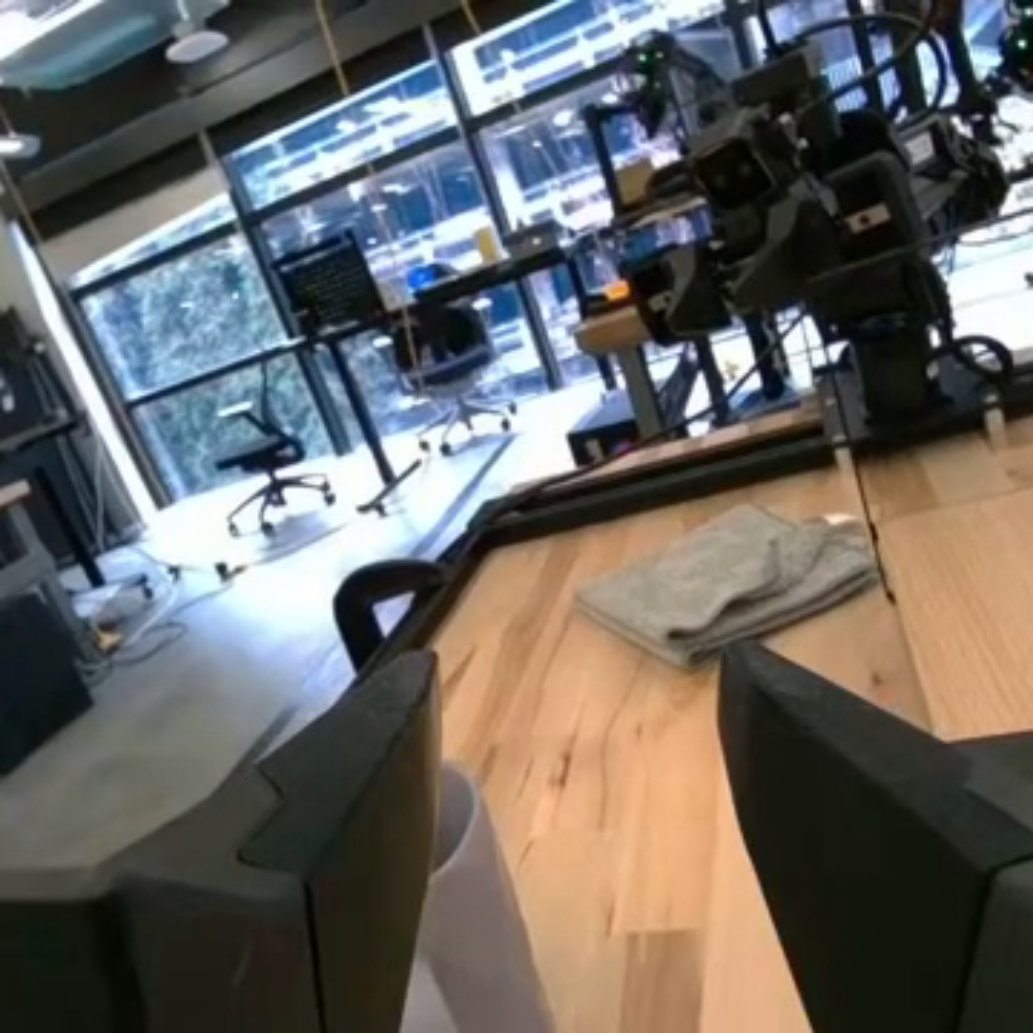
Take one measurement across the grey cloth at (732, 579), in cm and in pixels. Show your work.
Physical size: about 16.0 cm
Edges: (618, 630), (841, 531)
Apparent size = sqrt((841 - 618)^2 + (630 - 531)^2) = 244 px
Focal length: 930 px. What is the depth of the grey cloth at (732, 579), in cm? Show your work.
Depth = focal length * physical size / apparent size = 930 * 16.0 / 244 = 61.0 cm
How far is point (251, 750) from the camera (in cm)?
298.1
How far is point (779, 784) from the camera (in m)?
0.09
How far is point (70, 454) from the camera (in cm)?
513.7
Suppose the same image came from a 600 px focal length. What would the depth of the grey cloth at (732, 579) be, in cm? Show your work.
Depth = focal length * physical size / apparent size = 600 * 16.0 / 244 = 39.3 cm
